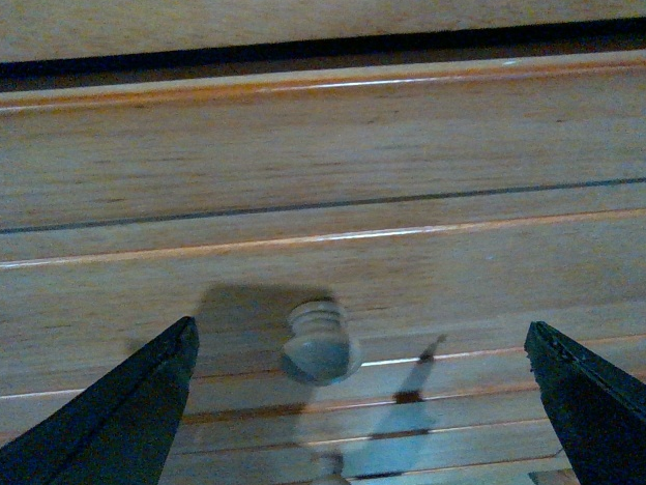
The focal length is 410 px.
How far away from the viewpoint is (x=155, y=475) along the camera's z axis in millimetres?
84

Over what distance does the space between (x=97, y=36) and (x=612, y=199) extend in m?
0.116

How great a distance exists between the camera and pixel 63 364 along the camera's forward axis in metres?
0.125

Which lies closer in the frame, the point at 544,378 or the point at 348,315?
the point at 544,378

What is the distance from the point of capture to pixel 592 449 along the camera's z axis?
0.079m

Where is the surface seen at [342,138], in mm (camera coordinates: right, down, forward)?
(4, -21, 82)

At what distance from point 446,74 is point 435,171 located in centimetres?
2.1

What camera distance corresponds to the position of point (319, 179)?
0.290 feet

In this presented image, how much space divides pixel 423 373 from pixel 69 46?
0.144 m

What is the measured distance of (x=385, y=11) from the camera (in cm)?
6.8

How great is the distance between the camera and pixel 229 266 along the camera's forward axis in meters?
0.103

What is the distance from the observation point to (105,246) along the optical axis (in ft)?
0.315

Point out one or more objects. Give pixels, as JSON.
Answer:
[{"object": "round knob", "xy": [321, 346]}]

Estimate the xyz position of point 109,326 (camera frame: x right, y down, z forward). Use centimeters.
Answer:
(-6.0, 2.4, 11.5)

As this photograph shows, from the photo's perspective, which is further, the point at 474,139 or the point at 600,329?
the point at 600,329

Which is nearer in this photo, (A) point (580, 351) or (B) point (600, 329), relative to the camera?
(A) point (580, 351)

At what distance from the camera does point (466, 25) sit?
0.070 metres

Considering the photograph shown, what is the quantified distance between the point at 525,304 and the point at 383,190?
0.218 ft
